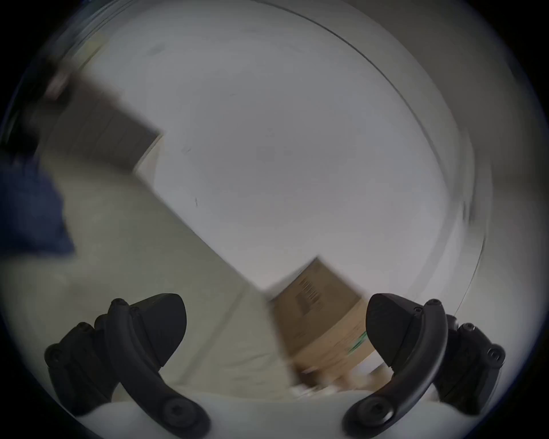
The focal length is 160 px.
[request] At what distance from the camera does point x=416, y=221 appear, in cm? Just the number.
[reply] 128.8
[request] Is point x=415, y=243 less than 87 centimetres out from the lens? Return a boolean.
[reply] false
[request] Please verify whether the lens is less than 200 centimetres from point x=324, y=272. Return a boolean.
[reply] true
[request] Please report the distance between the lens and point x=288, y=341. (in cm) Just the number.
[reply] 70.5
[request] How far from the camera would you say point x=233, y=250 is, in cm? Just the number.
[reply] 110.2
